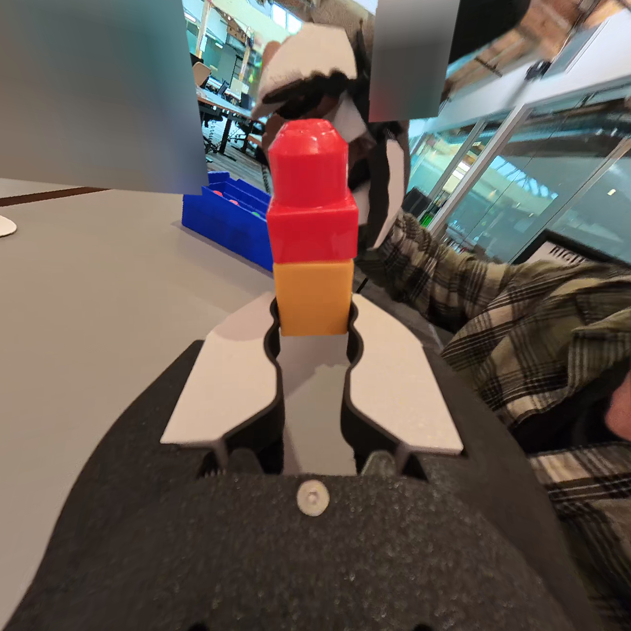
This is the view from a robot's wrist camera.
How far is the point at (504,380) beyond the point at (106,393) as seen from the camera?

~0.08 m

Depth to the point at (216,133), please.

~4.58 m

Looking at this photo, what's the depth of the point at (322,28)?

~0.14 m

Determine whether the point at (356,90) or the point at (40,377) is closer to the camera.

the point at (356,90)

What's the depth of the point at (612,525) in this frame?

~0.21 m

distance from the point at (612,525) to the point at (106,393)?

~0.44 m

